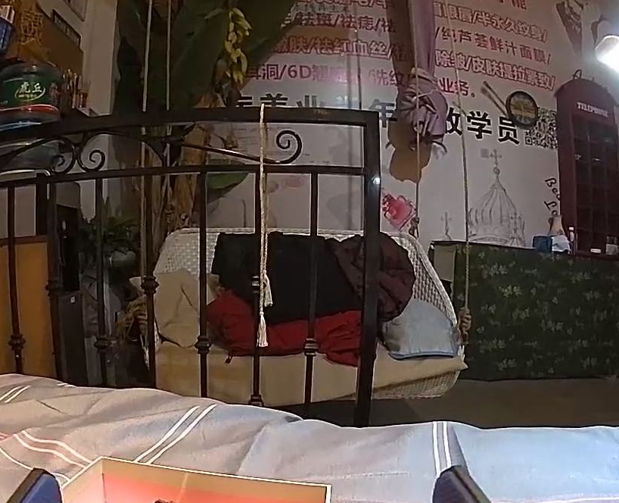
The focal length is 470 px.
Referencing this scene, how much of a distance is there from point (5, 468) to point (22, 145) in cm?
85.8

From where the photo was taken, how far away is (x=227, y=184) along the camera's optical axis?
262.9 centimetres

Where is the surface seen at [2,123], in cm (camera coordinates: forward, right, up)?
(126.1, -97.6, 47.0)

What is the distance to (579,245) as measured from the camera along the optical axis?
8.868ft

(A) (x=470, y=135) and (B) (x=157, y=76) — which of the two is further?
(A) (x=470, y=135)

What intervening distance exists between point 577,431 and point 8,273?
3.689 ft

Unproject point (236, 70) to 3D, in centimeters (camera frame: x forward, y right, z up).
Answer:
(211.9, -32.2, 88.4)

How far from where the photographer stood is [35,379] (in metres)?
0.631

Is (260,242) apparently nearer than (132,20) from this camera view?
Yes

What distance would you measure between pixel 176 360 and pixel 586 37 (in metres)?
3.607

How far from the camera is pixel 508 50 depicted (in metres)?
2.809

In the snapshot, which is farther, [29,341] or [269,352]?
[269,352]

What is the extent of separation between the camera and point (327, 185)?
2.720 m

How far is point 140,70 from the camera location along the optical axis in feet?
8.048

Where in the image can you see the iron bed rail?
(148, 287)

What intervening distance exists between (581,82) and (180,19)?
8.663 ft

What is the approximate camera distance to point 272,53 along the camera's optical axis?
270.0cm

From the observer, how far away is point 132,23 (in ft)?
7.814
